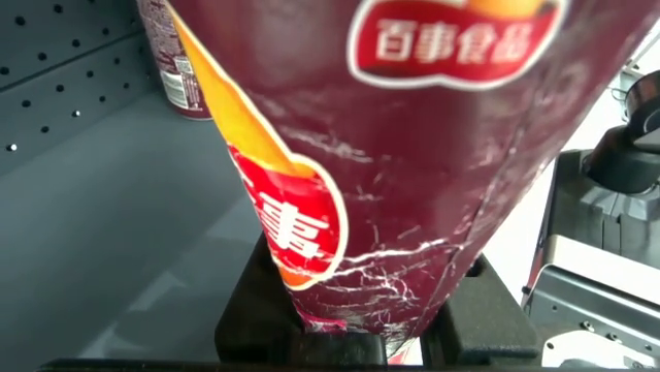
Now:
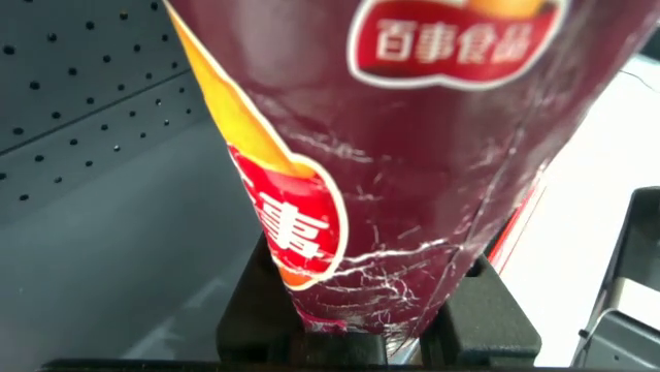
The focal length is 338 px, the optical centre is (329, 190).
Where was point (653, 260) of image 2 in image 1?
[580, 219]
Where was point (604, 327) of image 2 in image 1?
[543, 281]
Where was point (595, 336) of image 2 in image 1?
[536, 291]
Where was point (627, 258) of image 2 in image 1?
[557, 216]
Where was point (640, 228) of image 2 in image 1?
[565, 189]
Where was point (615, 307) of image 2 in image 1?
[550, 262]
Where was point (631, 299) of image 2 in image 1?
[564, 254]
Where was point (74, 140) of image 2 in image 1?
out of view
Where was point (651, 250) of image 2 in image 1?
[578, 210]
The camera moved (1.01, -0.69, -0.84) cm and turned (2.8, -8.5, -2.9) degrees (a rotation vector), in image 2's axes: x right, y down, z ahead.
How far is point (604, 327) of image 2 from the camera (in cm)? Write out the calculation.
Match in image 1: (543, 281)
Lens distortion: small
Without the rotation = (543, 281) rotated by (-2.8, 8.5, 2.9) degrees = (619, 324)
Disparity in x = 619 - 604 = 15 px
Pixels from centre = 619 - 329 = 290 px
Depth = (focal length × move right - pixels from centre × move ahead) / disparity = (338 × 1.01 - 290 × (-0.84)) / 15 = (341.38 - (-243.6)) / 15 = 584.98 / 15 = 39.0 cm
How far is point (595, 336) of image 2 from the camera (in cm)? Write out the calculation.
Match in image 1: (536, 291)
Lens distortion: small
Without the rotation = (536, 291) rotated by (-2.8, 8.5, 2.9) degrees = (610, 335)
Disparity in x = 610 - 595 = 15 px
Pixels from centre = 610 - 329 = 281 px
Depth = (focal length × move right - pixels from centre × move ahead) / disparity = (338 × 1.01 - 281 × (-0.84)) / 15 = (341.38 - (-236.04)) / 15 = 577.42 / 15 = 38.5 cm
